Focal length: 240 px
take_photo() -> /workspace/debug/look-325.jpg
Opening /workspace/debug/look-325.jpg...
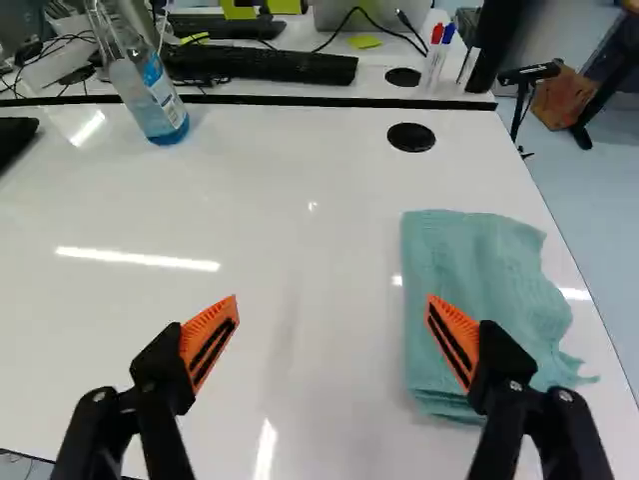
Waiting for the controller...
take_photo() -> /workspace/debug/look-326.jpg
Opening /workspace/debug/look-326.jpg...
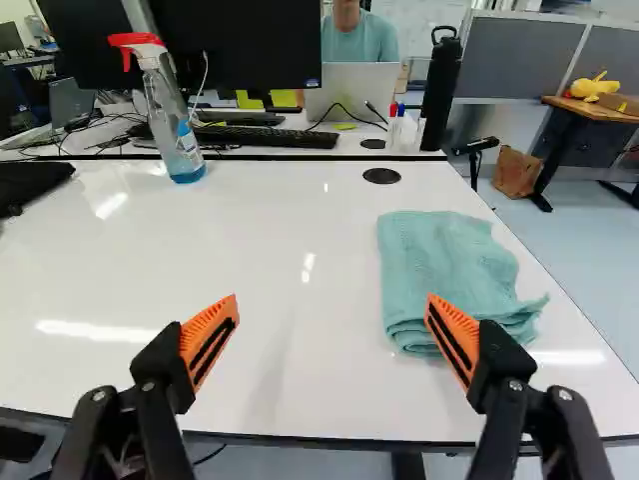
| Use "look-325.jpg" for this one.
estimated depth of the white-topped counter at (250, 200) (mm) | 366 |
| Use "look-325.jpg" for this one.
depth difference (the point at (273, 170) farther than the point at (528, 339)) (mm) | 178 |
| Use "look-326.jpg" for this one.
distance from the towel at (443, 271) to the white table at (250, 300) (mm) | 240 |
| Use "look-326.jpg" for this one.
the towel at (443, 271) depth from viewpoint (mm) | 293 |
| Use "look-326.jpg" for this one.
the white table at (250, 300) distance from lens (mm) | 287 |
